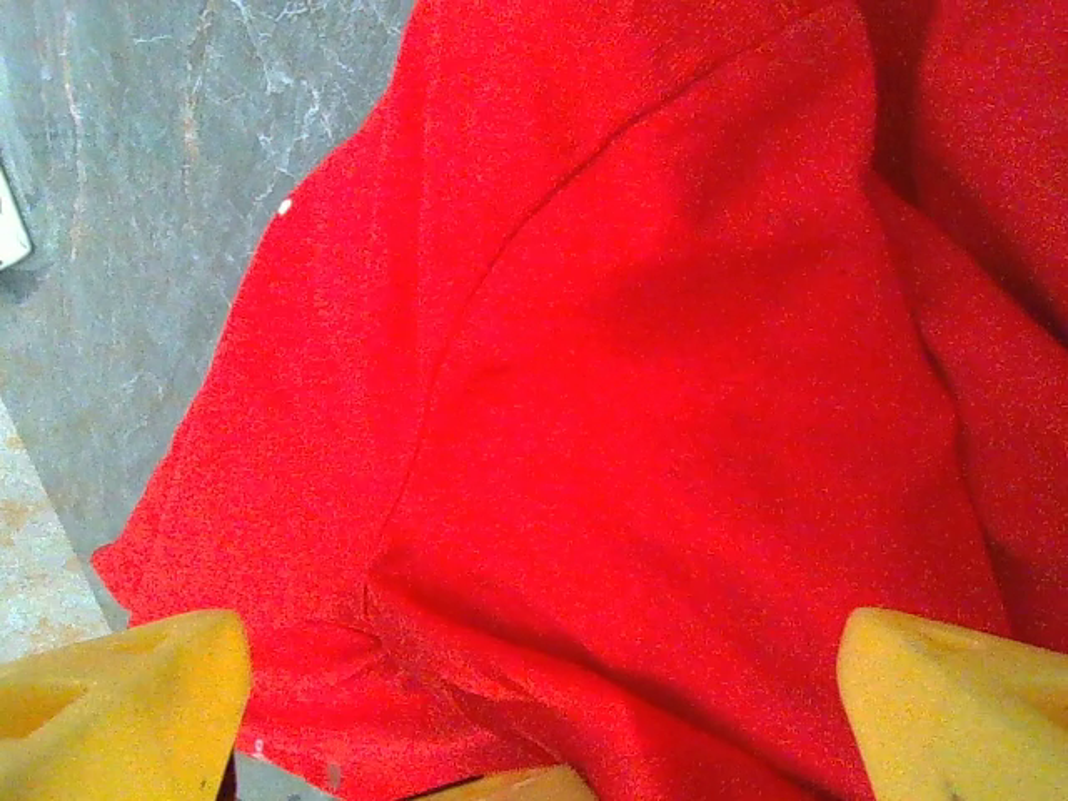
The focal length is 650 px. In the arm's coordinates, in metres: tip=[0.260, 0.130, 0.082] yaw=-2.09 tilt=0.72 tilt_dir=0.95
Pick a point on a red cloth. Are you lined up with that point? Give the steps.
Red cloth: at (668, 384)
Spot straight below the gripper: (695, 513)
Gap right in the image ~ -0.008 m
Gap up in the image ~ 0.024 m
Image right, in the arm's axes = (cos(yaw), sin(yaw)) = (cos(-2.09), sin(-2.09)) = (-0.496, -0.868)
Image up, in the arm's axes = (-sin(yaw), cos(yaw)) = (0.868, -0.496)
Move = gap right * image right + gap up * image up = -0.008 * (-0.496, -0.868) + 0.024 * (0.868, -0.496) = (0.025, -0.005) m
Target = tip + move = (0.260, 0.130) + (0.025, -0.005) = (0.285, 0.125) m
Distance to move = sqrt(0.025**2 + (-0.005)**2) = 0.025 m
Lined up (within 0.02 m)? 0.025 >= 0.02, so no
